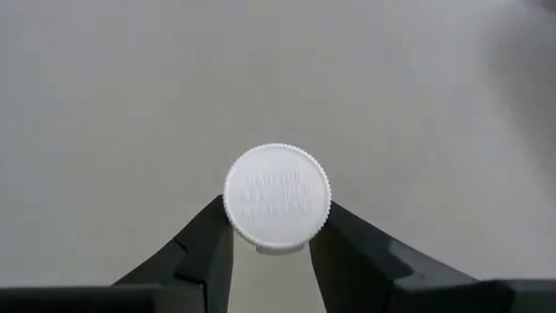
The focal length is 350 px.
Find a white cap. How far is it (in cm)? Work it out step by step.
Pixel: (276, 189)
Endpoints: (239, 158), (315, 234)
Size in pixels = sqrt((315 - 239)**2 + (234 - 158)**2) = 107 px
Real size ~ 2.6 cm
Distance from the camera = focal length * real size / size in pixels = 350 * 2.6 / 107 = 8.5 cm
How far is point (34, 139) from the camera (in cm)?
22.4
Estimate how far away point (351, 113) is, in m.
0.218
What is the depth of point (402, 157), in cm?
20.9
